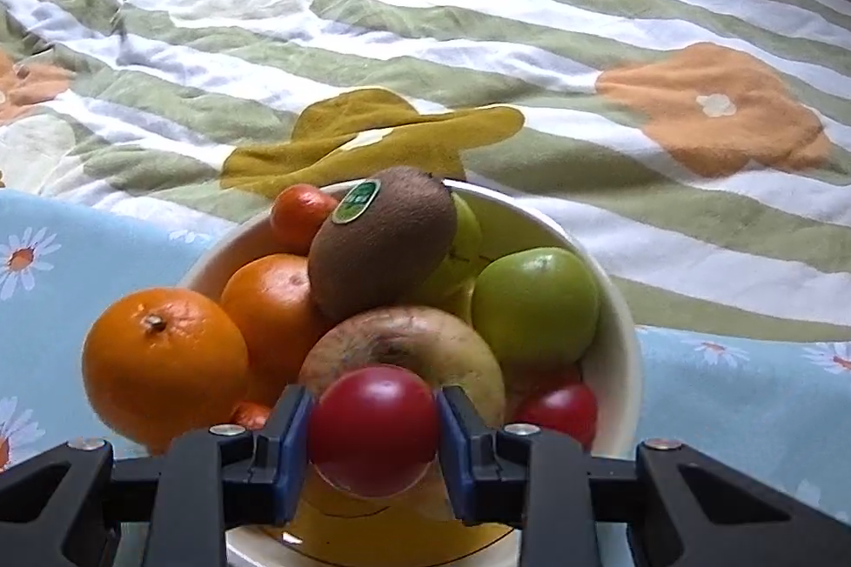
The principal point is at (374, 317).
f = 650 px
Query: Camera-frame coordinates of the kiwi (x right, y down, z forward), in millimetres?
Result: 9, -7, 226
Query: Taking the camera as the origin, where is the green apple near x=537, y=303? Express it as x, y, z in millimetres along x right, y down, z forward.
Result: 65, 21, 242
